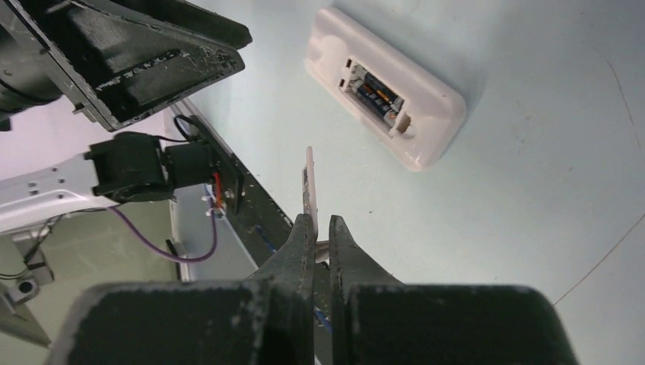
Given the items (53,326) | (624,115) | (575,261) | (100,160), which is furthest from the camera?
(53,326)

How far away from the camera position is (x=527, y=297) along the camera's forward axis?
0.033 metres

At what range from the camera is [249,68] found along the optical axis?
35.9cm

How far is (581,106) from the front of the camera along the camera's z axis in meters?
0.131

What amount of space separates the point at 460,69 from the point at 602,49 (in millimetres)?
58

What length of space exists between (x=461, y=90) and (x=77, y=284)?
1062 millimetres

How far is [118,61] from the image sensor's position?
17.7cm

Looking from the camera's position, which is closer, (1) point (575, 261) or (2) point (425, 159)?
(1) point (575, 261)

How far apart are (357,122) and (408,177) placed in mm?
58

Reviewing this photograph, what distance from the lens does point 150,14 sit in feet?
0.709

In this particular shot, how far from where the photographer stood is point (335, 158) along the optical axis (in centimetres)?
26.6

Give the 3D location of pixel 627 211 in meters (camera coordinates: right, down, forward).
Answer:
(0.118, 0.011, 0.126)

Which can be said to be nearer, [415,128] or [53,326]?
[415,128]

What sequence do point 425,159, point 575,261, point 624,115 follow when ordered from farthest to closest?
point 425,159 → point 575,261 → point 624,115

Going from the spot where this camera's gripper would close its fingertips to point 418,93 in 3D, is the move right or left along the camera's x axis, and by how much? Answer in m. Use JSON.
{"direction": "right", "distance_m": 0.049}

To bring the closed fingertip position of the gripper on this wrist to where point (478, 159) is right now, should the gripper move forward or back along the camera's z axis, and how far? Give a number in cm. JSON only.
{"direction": "forward", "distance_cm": 2.1}

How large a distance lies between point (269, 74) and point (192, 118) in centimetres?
27.2

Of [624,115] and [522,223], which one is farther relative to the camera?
[522,223]

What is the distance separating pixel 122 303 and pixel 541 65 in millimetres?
168

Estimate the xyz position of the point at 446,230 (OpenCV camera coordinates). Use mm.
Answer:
(72, 28, 195)

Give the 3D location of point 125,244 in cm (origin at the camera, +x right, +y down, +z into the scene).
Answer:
(-55.2, 16.7, 89.5)

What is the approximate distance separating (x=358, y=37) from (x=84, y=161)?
377 mm

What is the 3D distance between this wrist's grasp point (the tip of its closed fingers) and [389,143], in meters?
0.070

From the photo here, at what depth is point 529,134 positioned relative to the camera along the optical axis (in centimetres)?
14.9

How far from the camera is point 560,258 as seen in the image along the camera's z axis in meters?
0.148

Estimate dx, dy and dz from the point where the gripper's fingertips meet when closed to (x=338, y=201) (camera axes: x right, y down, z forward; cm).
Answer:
(1.1, -0.3, 12.7)

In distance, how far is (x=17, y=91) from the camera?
0.196 metres
